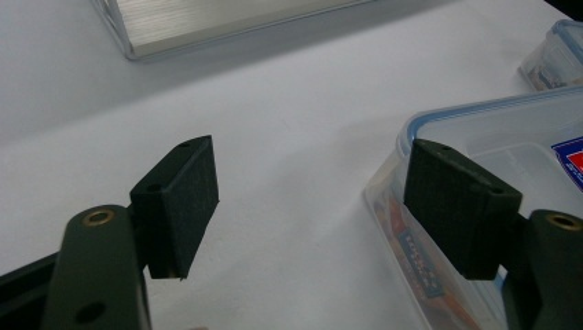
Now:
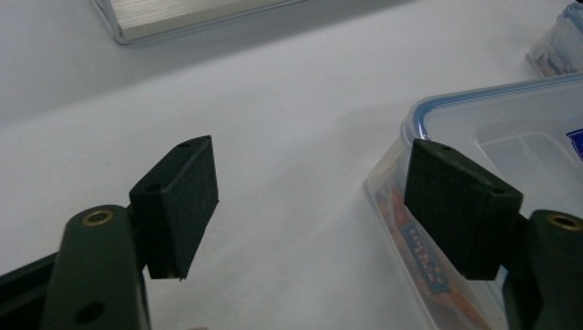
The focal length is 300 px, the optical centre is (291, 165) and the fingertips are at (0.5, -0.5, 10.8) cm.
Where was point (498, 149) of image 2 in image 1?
[487, 160]
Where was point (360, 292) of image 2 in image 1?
[359, 296]
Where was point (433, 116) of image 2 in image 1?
[427, 129]
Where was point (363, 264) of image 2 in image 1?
[362, 270]
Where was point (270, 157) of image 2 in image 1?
[271, 166]
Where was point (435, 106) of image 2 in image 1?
[429, 120]
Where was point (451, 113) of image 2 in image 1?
[445, 126]
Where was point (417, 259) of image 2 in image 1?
[413, 265]
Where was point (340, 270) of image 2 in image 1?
[339, 275]
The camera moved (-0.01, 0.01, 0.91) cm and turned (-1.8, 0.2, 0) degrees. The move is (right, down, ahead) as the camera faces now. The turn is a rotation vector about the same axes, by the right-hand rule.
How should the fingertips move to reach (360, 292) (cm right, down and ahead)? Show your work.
Match in image 1: (359, 296)
Lens distortion: small
Without the rotation = (359, 296) rotated by (1.8, -0.2, 0) degrees = (357, 285)
Parallax in y = 285 - 292 = -7 px, too small to triangulate
Depth by eye ≈ 15.9 cm
Right of the camera = (x - centre x) * depth / focal length = (360 - 291) * 15.9 / 300 = 3.7 cm
Down from the camera = (y - centre y) * depth / focal length = (292 - 165) * 15.9 / 300 = 6.7 cm
From the fingertips = (right, down, depth) - fingertips = (3.7, 6.7, 15.9) - (0.5, -0.5, 10.8) = (3.2, 7.2, 5.1) cm
If I closed now, would that point be between the fingertips? no
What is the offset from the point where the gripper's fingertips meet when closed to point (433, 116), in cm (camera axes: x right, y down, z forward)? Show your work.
Match in image 1: (427, 129)
Lens distortion: small
Without the rotation = (427, 129) rotated by (1.8, -0.2, 0) degrees = (426, 119)
Parallax in x = 426 - 433 = -7 px, too small to triangulate
Depth by eye ≈ 13.9 cm
Right of the camera = (x - centre x) * depth / focal length = (433 - 291) * 13.9 / 300 = 6.6 cm
Down from the camera = (y - centre y) * depth / focal length = (116 - 165) * 13.9 / 300 = -2.3 cm
From the fingertips = (right, down, depth) - fingertips = (6.6, -2.3, 13.9) - (0.5, -0.5, 10.8) = (6.1, -1.8, 3.1) cm
If I closed now, would that point be between the fingertips? no
